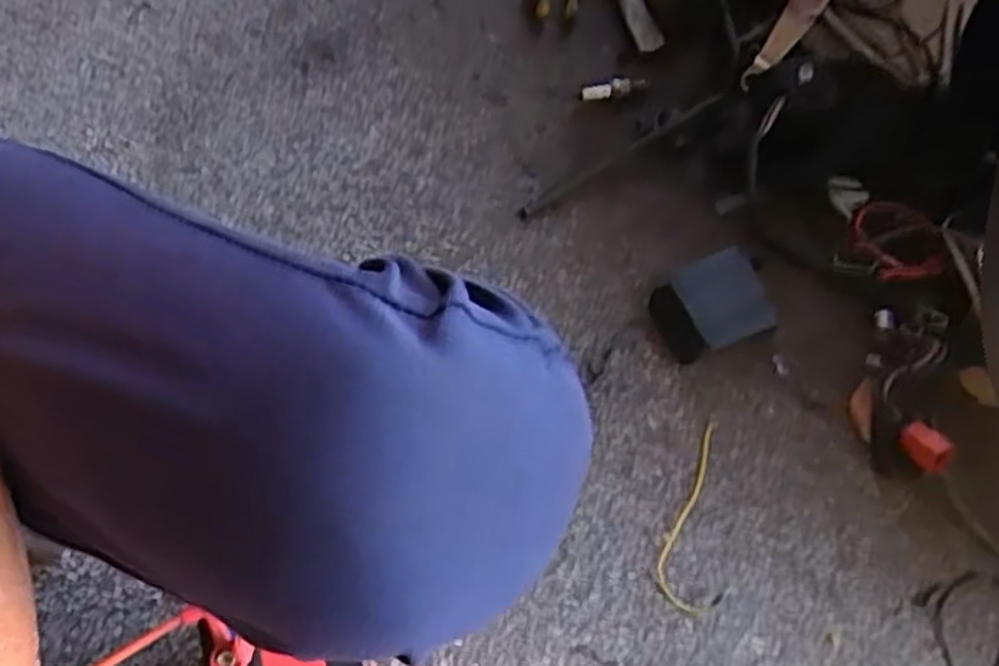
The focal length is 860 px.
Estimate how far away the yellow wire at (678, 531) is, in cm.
60.0
